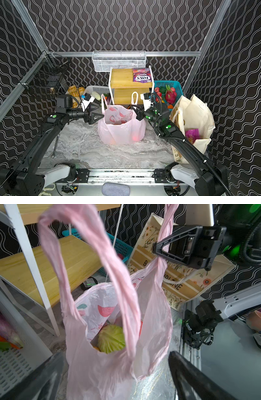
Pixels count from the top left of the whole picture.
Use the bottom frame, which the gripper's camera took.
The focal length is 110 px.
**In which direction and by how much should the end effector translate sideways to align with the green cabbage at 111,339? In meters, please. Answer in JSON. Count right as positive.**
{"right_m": -0.013}

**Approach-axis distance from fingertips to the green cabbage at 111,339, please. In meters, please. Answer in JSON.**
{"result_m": 0.176}

